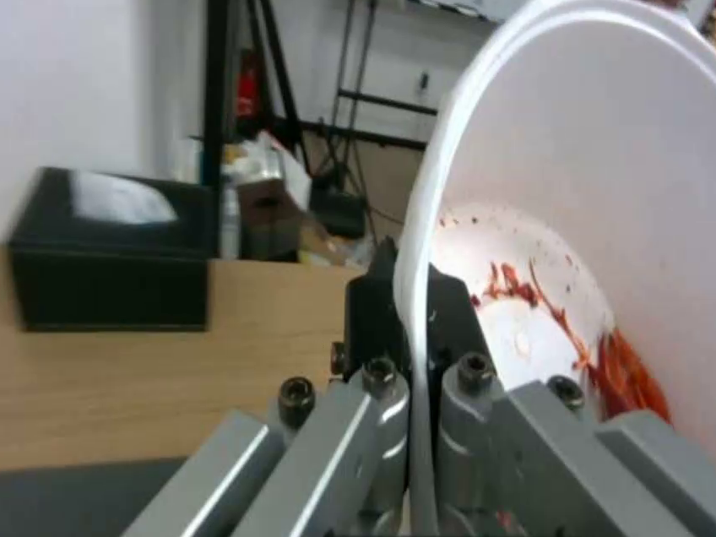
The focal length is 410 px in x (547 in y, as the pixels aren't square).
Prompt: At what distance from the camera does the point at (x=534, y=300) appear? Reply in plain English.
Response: I'd estimate 21.7 cm.

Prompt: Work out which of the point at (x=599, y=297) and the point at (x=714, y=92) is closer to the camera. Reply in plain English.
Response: It's the point at (x=714, y=92).

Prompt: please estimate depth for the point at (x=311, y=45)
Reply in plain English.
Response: Depth: 273.5 cm.

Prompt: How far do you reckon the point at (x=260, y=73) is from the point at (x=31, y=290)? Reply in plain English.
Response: approx 227.1 cm

